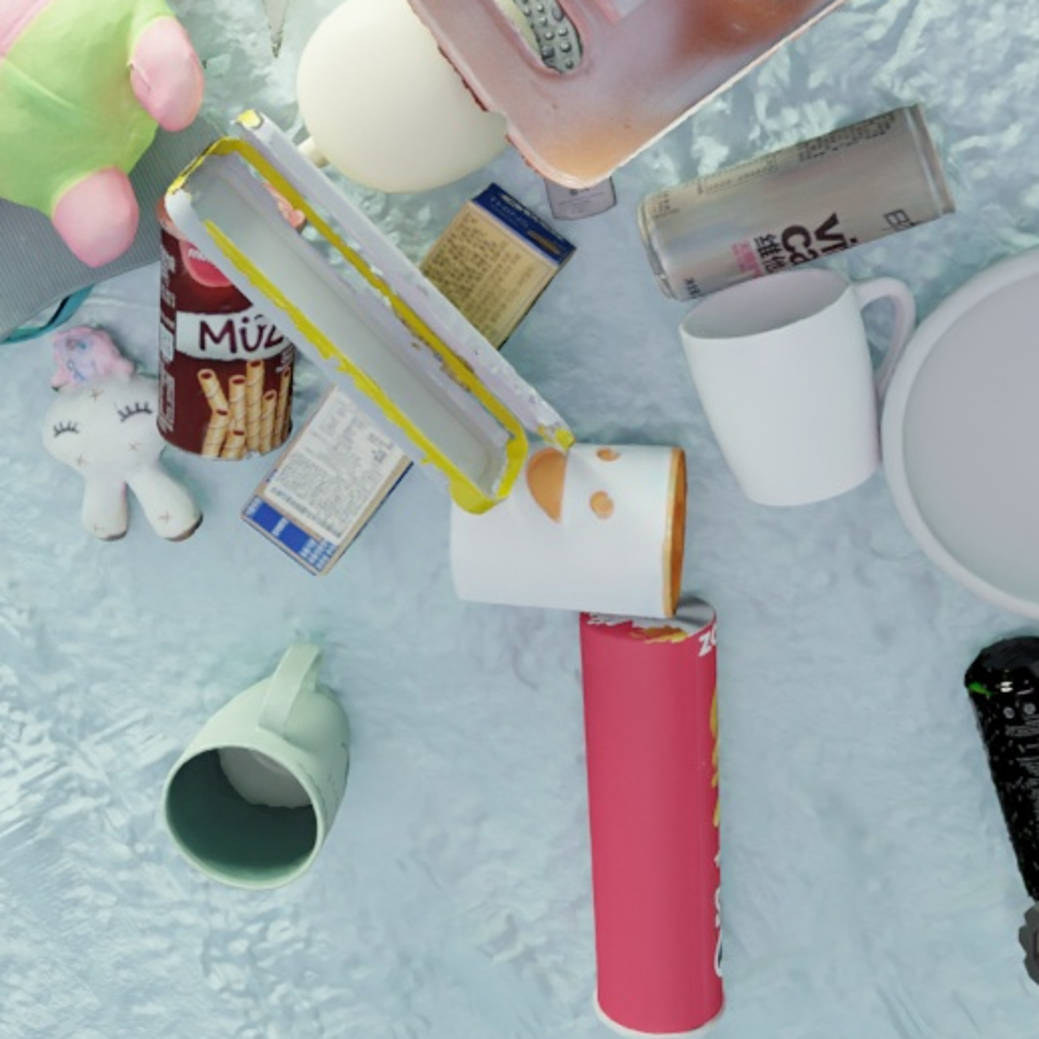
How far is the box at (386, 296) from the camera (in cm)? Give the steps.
Edges: (200, 157), (520, 477)
Actual size: about 20.3 cm
Apparent size = sqrt((520 - 200)^2 + (477 - 157)^2) = 453 px
Focal length: about 1840 px
Depth = focal length * actual size / apparent size = 1840 * 20.3 / 453 = 82.5 cm
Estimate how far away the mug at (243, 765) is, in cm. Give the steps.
Edges: (321, 649), (172, 841)
Actual size: about 12.5 cm
Apparent size = sqrt((321 - 172)^2 + (841 - 649)^2) = 243 px
Depth = focal length * actual size / apparent size = 1840 * 12.5 / 243 = 94.7 cm
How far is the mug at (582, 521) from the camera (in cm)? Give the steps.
Edges: (450, 531), (684, 531)
Actual size: about 11.3 cm
Apparent size = 684 - 450 = 234 px
Depth = focal length * actual size / apparent size = 1840 * 11.3 / 234 = 88.9 cm
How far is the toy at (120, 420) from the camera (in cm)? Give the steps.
Edges: (89, 326), (163, 538)
Actual size: about 11.7 cm
Apparent size = sqrt((163 - 89)^2 + (538 - 326)^2) = 225 px
Depth = focal length * actual size / apparent size = 1840 * 11.7 / 225 = 95.7 cm
